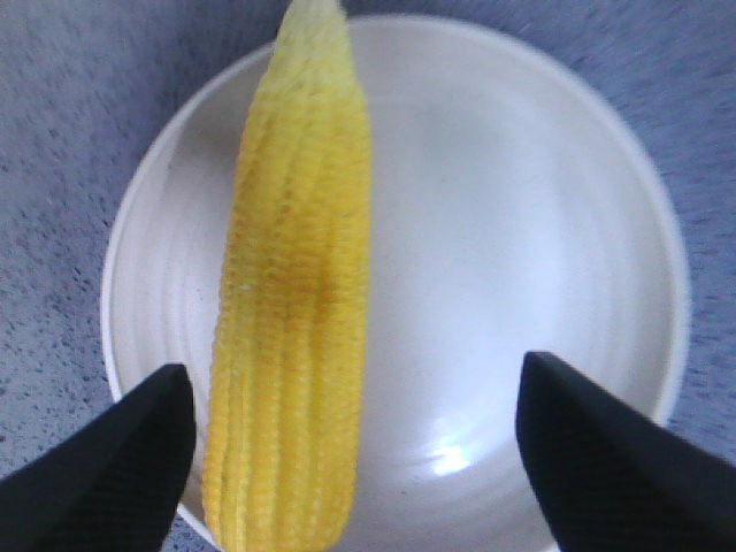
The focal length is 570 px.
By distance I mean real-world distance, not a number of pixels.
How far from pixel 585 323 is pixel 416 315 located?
5.9cm

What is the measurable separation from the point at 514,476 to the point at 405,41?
15.6 cm

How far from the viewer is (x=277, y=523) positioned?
16.2 cm

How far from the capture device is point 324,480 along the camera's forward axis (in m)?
0.164

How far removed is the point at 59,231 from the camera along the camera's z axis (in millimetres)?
237

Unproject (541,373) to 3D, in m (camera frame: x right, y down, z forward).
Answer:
(0.035, 0.022, 0.106)

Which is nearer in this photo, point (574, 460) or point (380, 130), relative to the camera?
point (574, 460)

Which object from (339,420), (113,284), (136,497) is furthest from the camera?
(113,284)

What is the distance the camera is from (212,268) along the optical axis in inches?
8.62

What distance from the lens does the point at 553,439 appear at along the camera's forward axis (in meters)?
0.098

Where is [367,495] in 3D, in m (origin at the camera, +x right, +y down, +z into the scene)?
(0.005, 0.088, 0.207)

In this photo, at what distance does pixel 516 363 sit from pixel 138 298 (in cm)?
14.1

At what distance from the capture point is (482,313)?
0.210 meters

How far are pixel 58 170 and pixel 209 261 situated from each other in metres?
0.079

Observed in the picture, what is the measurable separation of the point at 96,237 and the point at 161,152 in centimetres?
5.8

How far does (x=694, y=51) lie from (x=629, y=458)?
0.191 m

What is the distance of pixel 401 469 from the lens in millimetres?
207

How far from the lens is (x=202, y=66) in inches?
9.20

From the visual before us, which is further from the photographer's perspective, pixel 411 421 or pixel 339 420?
pixel 411 421

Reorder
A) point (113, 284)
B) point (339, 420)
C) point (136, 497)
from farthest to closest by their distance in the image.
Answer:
point (113, 284) > point (339, 420) > point (136, 497)

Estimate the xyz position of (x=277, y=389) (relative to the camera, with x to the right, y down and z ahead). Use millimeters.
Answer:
(-21, 38, 159)

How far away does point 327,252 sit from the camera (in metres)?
0.160

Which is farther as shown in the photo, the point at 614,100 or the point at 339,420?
the point at 614,100
